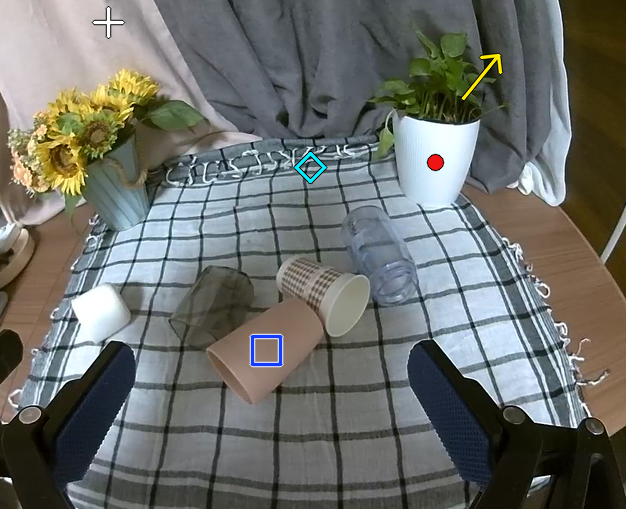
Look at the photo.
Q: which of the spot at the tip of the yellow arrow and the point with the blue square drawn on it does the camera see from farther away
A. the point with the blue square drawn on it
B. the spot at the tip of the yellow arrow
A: B.
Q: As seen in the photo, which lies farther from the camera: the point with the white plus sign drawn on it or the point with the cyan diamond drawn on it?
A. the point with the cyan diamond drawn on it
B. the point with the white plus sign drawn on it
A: A.
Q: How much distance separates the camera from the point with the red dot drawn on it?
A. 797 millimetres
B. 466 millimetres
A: B.
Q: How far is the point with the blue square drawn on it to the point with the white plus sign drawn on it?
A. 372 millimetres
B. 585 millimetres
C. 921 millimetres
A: B.
